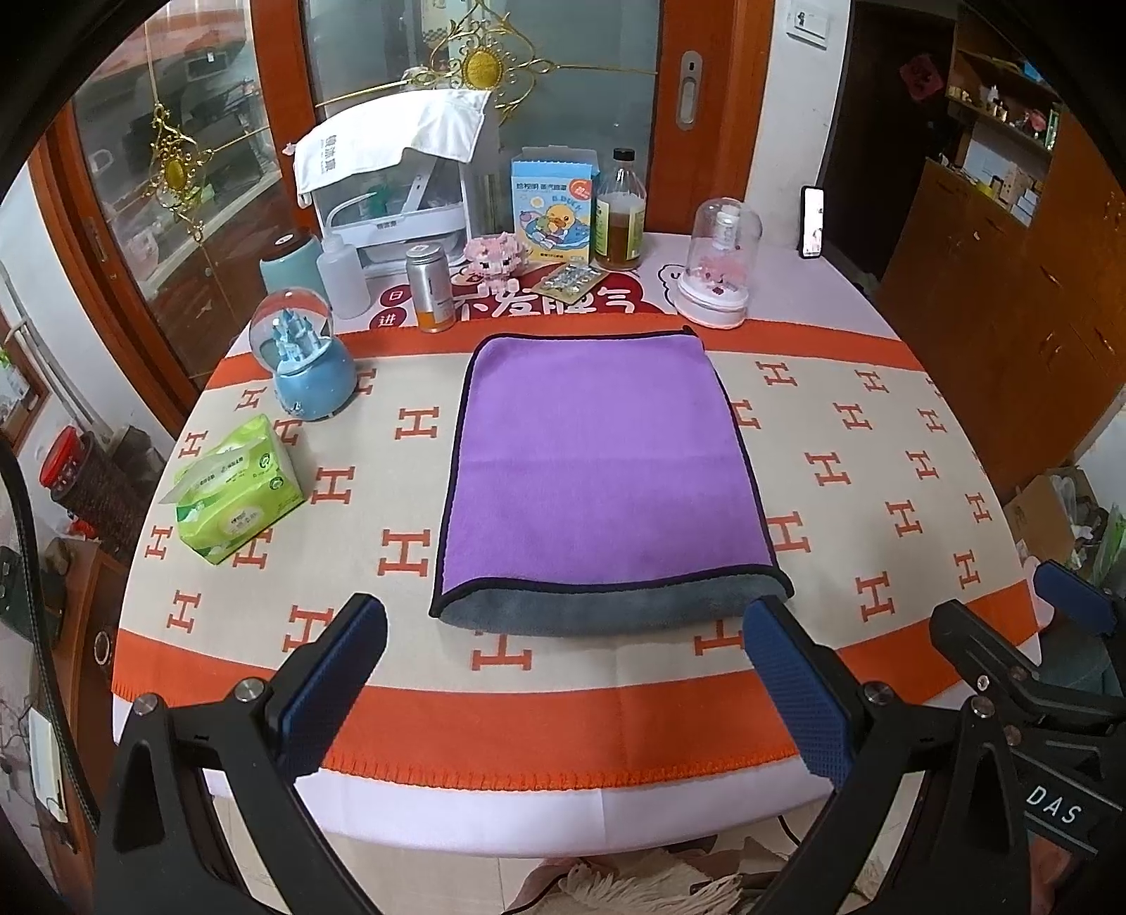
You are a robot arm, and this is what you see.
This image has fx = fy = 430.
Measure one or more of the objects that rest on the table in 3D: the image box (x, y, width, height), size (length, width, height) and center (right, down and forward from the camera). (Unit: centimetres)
purple towel: [431, 332, 361, 303], [33.8, 28.9, 3.2], [3.9, -0.9, 40.5] cm

